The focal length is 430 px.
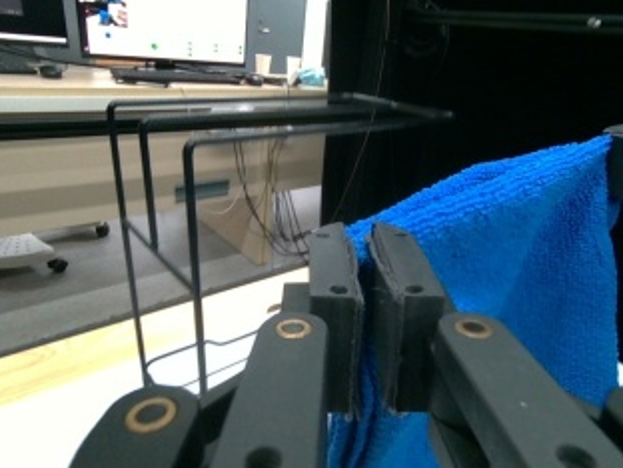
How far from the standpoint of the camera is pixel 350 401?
83mm

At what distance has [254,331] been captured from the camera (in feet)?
1.607

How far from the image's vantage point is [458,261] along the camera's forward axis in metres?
0.133

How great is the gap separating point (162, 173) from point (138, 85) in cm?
28.1

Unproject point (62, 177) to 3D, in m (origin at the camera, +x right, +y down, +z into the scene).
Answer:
(-0.726, -0.166, 1.265)

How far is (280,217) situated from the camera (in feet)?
6.078

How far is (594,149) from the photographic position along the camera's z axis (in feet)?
0.515

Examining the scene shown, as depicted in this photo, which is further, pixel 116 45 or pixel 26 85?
pixel 116 45

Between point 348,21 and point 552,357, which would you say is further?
point 348,21

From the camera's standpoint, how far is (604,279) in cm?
16.7

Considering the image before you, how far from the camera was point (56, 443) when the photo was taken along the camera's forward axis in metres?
0.338

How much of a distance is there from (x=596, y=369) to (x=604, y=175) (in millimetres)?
77

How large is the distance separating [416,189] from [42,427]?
1.440 meters

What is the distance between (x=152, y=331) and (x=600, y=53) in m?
1.175

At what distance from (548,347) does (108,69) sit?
1.707 metres

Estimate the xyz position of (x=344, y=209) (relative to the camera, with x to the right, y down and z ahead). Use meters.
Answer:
(0.119, -0.090, 1.570)

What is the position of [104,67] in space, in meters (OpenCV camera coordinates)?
(-0.747, -0.603, 1.566)

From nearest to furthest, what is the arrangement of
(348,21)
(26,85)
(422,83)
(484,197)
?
(484,197) → (26,85) → (348,21) → (422,83)

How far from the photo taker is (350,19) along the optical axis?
1323 mm

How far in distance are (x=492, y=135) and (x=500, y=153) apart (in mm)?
61

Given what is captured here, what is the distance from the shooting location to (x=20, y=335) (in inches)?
52.34

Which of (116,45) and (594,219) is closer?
(594,219)

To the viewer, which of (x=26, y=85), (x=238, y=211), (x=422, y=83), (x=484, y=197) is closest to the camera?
(x=484, y=197)
